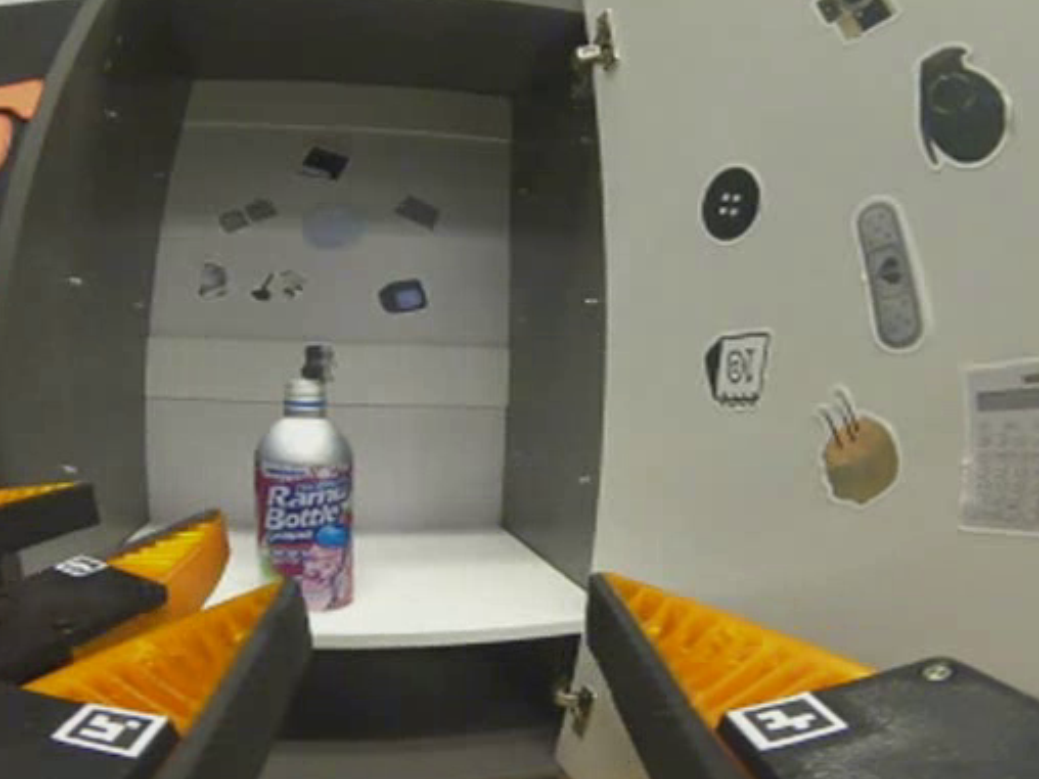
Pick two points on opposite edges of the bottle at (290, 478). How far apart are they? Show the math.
Physical size ~ 6.6 cm
Opposite edges: (254, 478), (354, 478)
Size in the image = 354 - 254 = 100 px
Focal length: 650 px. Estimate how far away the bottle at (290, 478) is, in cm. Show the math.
Distance = focal length * physical size / size in the image = 650 * 6.6 / 100 = 42.9 cm
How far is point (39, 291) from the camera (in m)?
0.35
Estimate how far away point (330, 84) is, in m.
0.69
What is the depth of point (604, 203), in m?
0.40
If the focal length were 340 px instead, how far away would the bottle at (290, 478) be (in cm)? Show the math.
Distance = focal length * physical size / size in the image = 340 * 6.6 / 100 = 22.4 cm
